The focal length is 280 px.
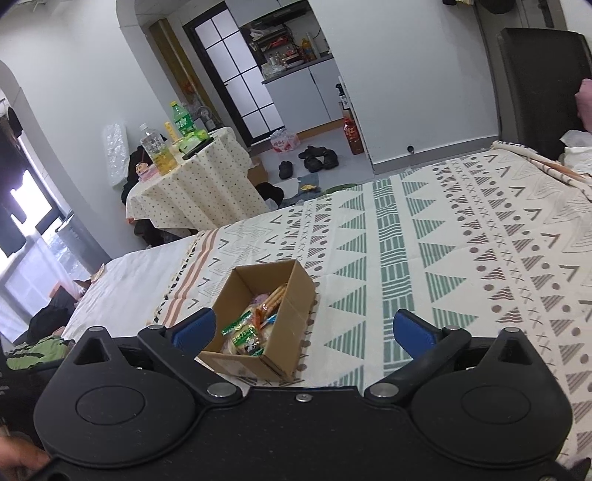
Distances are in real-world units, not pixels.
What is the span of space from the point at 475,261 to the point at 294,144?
8.002 ft

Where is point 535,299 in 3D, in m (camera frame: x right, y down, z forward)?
(0.360, 0.087, 0.308)

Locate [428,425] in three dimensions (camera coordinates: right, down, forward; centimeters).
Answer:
(2.5, 3.6, 4.2)

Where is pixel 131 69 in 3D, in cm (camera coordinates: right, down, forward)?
(-113.9, -115.7, 129.5)

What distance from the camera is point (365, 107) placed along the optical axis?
1477 mm

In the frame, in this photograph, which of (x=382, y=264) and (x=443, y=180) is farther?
(x=443, y=180)

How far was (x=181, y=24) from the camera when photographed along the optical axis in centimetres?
231.6

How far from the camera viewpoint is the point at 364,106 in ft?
4.853

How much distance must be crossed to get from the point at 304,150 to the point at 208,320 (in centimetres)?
250.9

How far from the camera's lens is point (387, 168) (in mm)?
1665

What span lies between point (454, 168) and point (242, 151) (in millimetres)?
868

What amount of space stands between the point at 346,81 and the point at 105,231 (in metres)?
1.792

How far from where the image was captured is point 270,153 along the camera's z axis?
2.824 metres

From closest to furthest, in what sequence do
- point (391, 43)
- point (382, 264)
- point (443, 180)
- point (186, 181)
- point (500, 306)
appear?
point (500, 306) < point (382, 264) < point (443, 180) < point (186, 181) < point (391, 43)

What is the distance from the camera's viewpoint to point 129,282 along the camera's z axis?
0.949 m

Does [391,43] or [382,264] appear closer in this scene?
[382,264]

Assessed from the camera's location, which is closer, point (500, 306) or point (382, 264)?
point (500, 306)

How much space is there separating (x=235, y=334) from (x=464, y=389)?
42.4 centimetres

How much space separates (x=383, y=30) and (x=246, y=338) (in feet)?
5.229

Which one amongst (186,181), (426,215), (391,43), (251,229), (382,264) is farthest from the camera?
(391,43)

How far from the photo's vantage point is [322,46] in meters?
2.450

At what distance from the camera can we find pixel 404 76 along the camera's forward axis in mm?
1292

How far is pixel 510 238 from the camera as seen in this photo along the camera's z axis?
41.4cm
